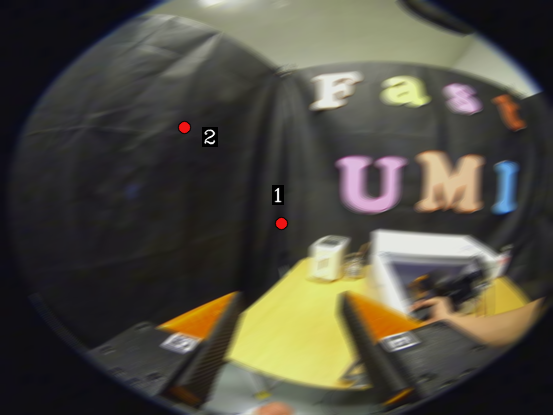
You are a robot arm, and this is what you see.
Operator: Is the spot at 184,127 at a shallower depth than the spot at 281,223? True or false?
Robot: true
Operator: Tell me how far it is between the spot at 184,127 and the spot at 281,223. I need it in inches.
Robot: 26.0 inches
